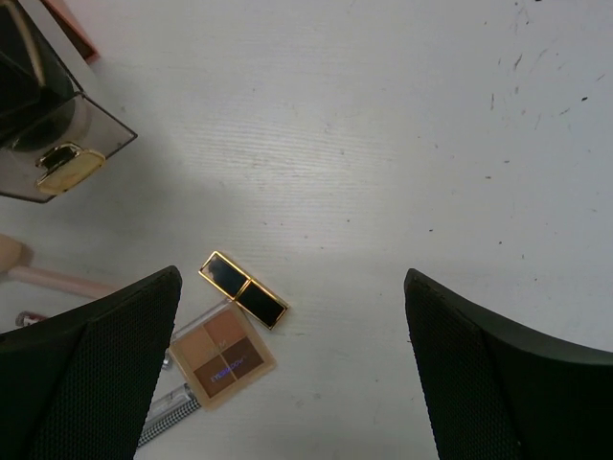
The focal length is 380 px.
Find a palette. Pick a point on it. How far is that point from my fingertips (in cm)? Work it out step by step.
Where the fingertips would meet: pixel (290, 277), depth ~ 14.9 cm
Palette: pixel (220, 354), depth ~ 30.5 cm
Ahead = object depth - fingertip depth = 30.5 - 14.9 = 15.6 cm
Right of the fingertips ~ -6.4 cm
Down from the fingertips ~ 8.0 cm
Straight-line distance = sqrt(ahead**2 + right**2 + down**2) = sqrt(15.6**2 + (-6.4)**2 + 8.0**2) = 18.7 cm
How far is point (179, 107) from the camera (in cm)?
33.3
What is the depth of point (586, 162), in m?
0.323
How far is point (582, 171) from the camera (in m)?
0.323
